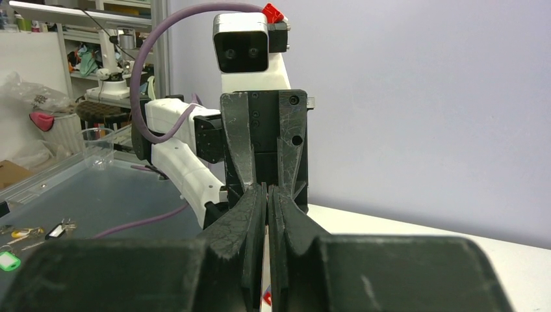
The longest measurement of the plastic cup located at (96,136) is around 11.6 centimeters.
